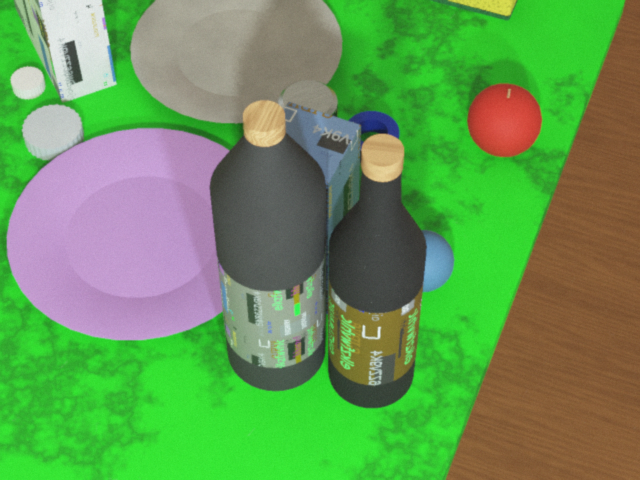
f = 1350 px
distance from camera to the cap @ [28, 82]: 1.4 meters.
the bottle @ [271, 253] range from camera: 1.0 meters.
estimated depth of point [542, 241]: 2.3 meters.
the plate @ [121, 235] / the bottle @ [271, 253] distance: 0.3 meters.
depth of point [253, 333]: 1.1 meters.
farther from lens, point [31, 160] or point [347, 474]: Point [31, 160].
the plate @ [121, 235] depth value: 1.3 meters.
